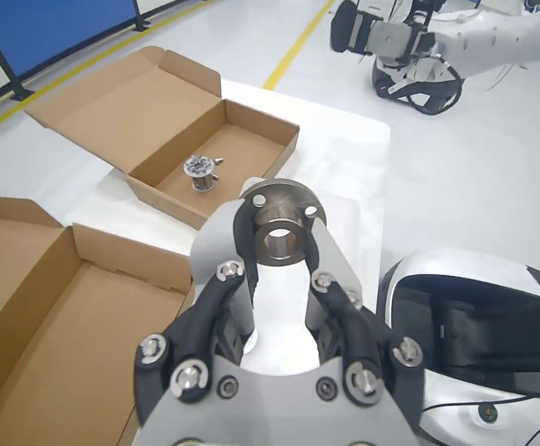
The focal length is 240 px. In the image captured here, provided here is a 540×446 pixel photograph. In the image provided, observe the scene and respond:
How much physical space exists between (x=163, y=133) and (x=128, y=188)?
0.135 metres

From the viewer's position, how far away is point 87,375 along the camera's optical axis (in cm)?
31.1

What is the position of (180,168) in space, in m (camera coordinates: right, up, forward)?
(-0.200, 0.121, 0.527)

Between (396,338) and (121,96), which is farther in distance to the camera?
(121,96)

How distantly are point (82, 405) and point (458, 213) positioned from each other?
1546 mm

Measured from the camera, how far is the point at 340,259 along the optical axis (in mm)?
101

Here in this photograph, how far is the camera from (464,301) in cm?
72.2

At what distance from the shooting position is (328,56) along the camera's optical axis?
206.7 centimetres

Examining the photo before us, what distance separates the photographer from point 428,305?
753 mm

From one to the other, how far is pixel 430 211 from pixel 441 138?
670 millimetres

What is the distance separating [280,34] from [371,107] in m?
1.354

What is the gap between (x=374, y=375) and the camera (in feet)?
0.203

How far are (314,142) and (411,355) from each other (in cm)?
60.6

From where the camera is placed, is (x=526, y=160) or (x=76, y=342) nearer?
(x=76, y=342)

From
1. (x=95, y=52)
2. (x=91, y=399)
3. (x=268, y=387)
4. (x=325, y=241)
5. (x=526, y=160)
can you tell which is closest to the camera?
(x=268, y=387)

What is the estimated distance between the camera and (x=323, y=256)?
0.101 m

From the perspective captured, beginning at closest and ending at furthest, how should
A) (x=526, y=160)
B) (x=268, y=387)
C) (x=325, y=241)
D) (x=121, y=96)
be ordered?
(x=268, y=387), (x=325, y=241), (x=121, y=96), (x=526, y=160)

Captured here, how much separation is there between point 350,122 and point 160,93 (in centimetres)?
50.5

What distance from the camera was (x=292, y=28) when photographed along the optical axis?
7.787 feet

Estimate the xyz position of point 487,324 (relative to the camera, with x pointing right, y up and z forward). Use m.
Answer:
(0.642, -0.300, 0.658)

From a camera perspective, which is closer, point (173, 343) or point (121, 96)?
point (173, 343)

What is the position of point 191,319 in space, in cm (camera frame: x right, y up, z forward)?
(-2.6, -3.2, 7.9)

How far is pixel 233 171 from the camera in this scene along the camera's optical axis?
1.742ft
